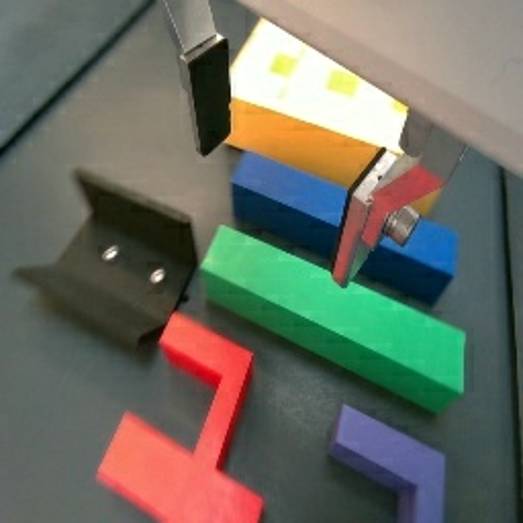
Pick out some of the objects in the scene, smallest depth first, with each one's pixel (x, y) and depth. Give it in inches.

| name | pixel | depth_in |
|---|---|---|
| red plastic block | [170, 483] | 7.6 |
| purple angled block | [378, 452] | 7.9 |
| green rectangular block | [417, 356] | 8.8 |
| blue rectangular block | [297, 207] | 11.1 |
| black metal bracket | [131, 264] | 11.5 |
| yellow block | [293, 105] | 12.6 |

